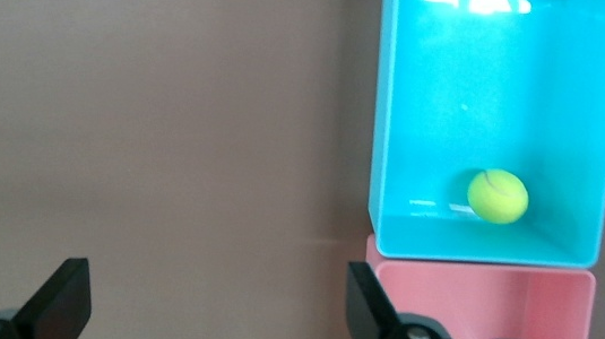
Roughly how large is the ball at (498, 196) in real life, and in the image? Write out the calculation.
Real span ≈ 6.9 cm
Edges: (498, 168), (498, 224)
Apparent span = 224 − 168 = 56 px
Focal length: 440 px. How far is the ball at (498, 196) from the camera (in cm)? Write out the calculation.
Distance from the camera = focal length × real span ÷ apparent span = 440 × 6.9 ÷ 56 = 54.2 cm
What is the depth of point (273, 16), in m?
0.559
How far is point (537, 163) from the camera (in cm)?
56.4
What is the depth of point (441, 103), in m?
0.561
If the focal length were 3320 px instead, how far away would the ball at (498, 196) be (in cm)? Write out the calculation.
Distance from the camera = focal length × real span ÷ apparent span = 3320 × 6.9 ÷ 56 = 409.1 cm
